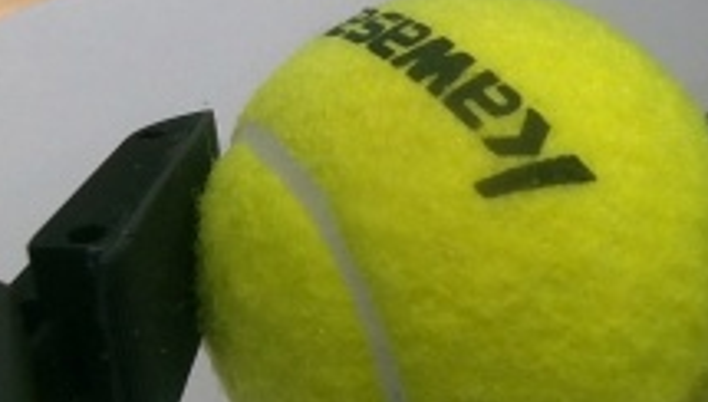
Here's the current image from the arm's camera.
The spot at <265, 60> is how far from the camera?
[1] 37.3 centimeters
[2] 61.1 centimeters
Answer: [1]
Say the depth of the spot at <386, 357>.
[1] 14.0 centimeters
[2] 26.1 centimeters
[3] 7.5 centimeters
Answer: [3]
Pick the farther one: the spot at <413, 271> or the spot at <189, 219>.
[1] the spot at <413, 271>
[2] the spot at <189, 219>
Answer: [2]
What depth does the camera see the spot at <656, 235> at?
[1] 3.3 centimeters
[2] 2.2 centimeters
[3] 5.0 centimeters
[4] 7.4 centimeters
Answer: [4]
what depth is the spot at <482, 278> at
[1] 13.4 centimeters
[2] 7.2 centimeters
Answer: [2]
Not the pixel distance, the real one: how far is the spot at <189, 219> from the spot at <386, 357>?
[1] 3.7 centimeters
[2] 2.0 centimeters
Answer: [1]
If I'm looking through this camera, how far away is the spot at <528, 354>?
[1] 4.1 centimeters
[2] 7.1 centimeters
Answer: [2]
